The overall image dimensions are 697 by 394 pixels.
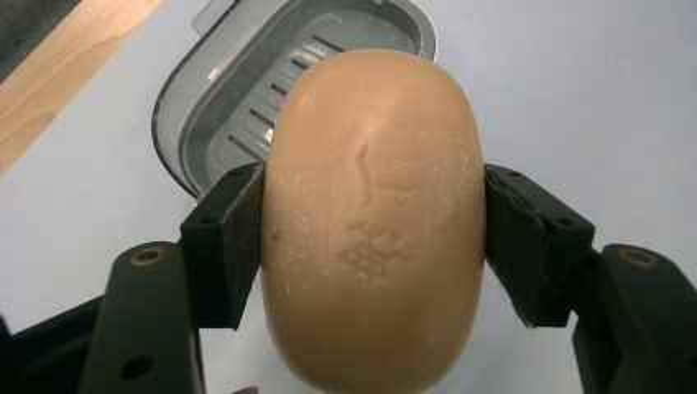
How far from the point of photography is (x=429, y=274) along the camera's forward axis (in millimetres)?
77

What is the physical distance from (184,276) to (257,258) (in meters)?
0.024

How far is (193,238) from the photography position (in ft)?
0.227

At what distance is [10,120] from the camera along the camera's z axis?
0.229 m

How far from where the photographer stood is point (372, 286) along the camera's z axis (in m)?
0.076

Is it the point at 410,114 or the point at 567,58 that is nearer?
the point at 410,114

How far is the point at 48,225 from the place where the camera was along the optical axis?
196 mm

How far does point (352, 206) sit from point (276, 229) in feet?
0.063

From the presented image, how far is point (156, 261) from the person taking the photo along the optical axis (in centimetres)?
6.9

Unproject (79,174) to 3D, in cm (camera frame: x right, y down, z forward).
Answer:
(-15.2, -1.3, 20.1)

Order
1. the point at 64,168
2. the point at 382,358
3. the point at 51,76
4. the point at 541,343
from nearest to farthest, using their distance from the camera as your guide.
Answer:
the point at 382,358, the point at 541,343, the point at 64,168, the point at 51,76

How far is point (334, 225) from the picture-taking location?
0.076 metres

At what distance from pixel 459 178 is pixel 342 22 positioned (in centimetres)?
13.2

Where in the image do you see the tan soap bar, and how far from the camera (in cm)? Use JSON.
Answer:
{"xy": [373, 222], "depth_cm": 7.6}

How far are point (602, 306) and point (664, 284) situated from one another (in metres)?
0.010

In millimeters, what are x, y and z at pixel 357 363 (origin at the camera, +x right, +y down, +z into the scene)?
(2, 37, 79)

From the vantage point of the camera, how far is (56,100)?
0.752 feet

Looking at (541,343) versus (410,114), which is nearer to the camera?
(410,114)
